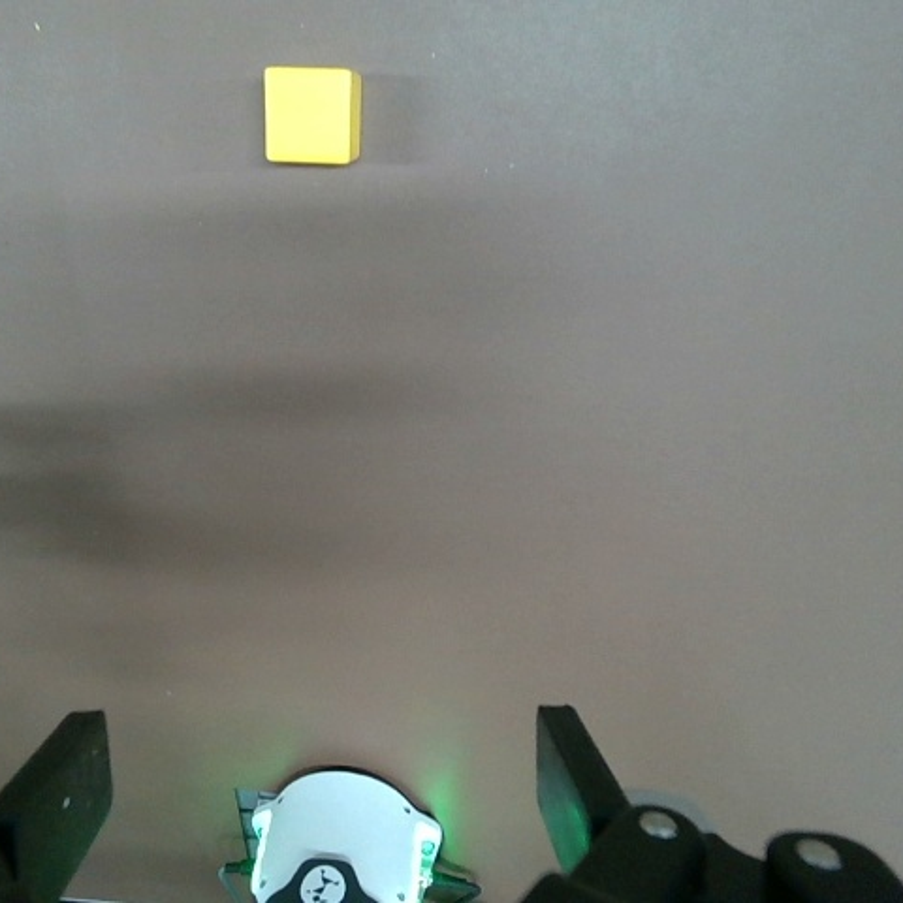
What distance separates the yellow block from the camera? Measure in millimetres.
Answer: 419
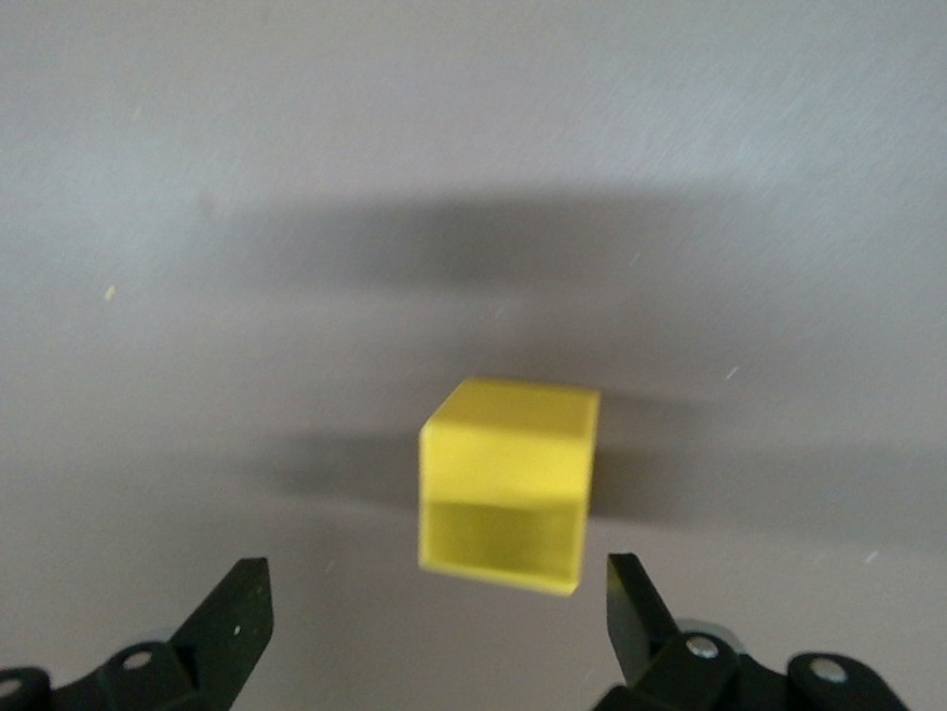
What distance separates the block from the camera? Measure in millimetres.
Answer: 173
